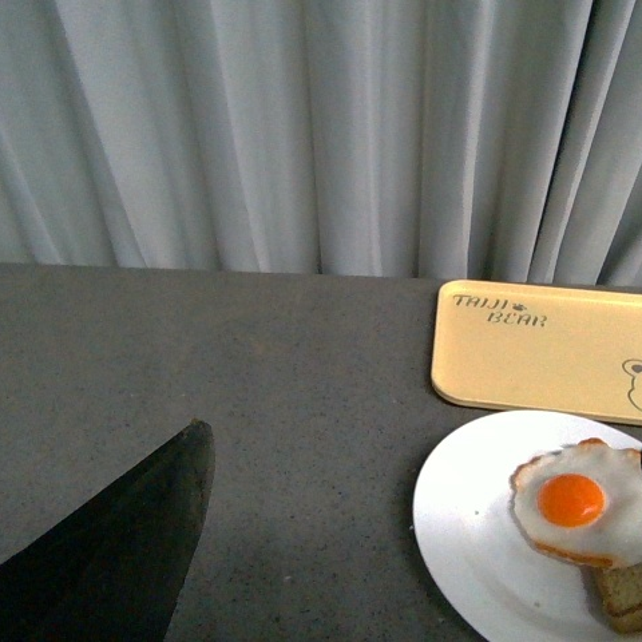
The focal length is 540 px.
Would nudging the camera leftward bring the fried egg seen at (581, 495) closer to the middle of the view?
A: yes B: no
B
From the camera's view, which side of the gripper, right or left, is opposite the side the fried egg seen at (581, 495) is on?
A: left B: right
A
